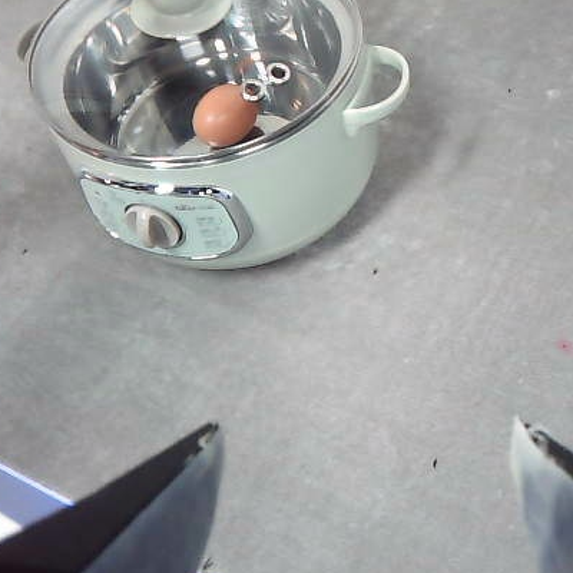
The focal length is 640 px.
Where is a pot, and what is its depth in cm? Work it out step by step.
Position in the image: (290, 195)
Edges: (46, 121), (378, 121)
Apparent size = 378 - 46 = 332 px
True size ≈ 22.4 cm
Depth = focal length × true size / apparent size = 640 × 22.4 / 332 = 43.2 cm
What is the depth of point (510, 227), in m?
0.532
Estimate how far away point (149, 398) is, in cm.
47.3
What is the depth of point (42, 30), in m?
0.472
